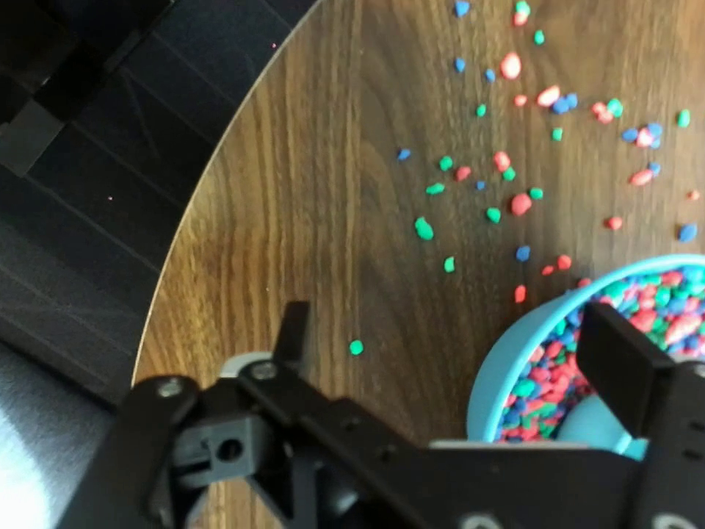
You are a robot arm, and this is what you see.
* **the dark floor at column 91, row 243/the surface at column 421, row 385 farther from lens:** The dark floor at column 91, row 243.
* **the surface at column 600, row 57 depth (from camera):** 27 cm.
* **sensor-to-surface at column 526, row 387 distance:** 23 cm.
